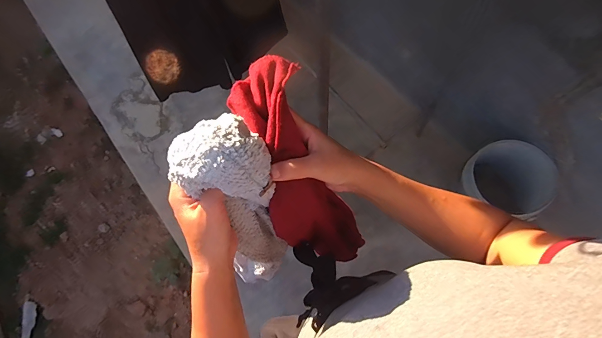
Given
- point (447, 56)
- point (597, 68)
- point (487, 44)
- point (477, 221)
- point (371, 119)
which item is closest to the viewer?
point (477, 221)

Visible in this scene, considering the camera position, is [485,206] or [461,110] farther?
[461,110]

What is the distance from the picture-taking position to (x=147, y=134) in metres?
1.814

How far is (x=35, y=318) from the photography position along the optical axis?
81.98 inches

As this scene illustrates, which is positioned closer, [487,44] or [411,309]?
[411,309]

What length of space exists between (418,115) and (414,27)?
49.5 centimetres

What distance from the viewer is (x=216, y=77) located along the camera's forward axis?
122.5 centimetres

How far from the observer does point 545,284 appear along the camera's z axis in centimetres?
24.0

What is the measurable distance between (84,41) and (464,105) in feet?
7.701

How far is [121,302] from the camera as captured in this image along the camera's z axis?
6.787 ft

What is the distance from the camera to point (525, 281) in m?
0.251

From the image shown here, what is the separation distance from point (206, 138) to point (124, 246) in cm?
230.6

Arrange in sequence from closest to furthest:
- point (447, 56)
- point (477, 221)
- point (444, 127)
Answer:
point (477, 221), point (447, 56), point (444, 127)

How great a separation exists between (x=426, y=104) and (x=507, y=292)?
5.290ft

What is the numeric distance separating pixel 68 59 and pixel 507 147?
96.45 inches

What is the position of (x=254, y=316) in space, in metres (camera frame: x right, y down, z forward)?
(-0.197, 0.629, 1.381)

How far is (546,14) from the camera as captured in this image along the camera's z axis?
97.9 centimetres

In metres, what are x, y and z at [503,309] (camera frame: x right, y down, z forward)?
(0.143, 0.099, 0.231)

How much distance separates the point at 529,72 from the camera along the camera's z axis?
45.63 inches

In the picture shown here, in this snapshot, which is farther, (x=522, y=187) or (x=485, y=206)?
(x=522, y=187)

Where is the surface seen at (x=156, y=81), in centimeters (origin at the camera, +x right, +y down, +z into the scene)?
(-50.0, -30.2, 111.5)

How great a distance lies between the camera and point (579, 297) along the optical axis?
0.713 ft

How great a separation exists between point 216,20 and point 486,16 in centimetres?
94.7
